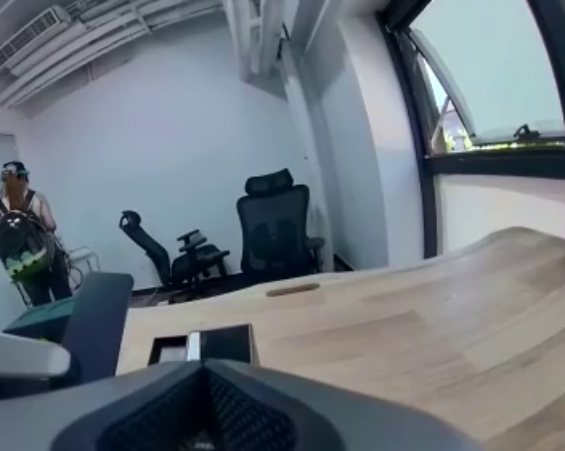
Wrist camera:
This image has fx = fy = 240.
Quick one: how much further out is the spot at pixel (158, 60) than the spot at pixel (89, 294)? A rough figure will do. Write numbers in words.
Answer: One hundred eighty-one centimetres
Which lies at a shorter distance from the camera: the spot at pixel (222, 211) or the spot at pixel (424, 178)?
Answer: The spot at pixel (424, 178)
depth from camera for the spot at pixel (341, 264)
A rough figure will do. Write numbers in words.
Answer: Two hundred eighteen centimetres
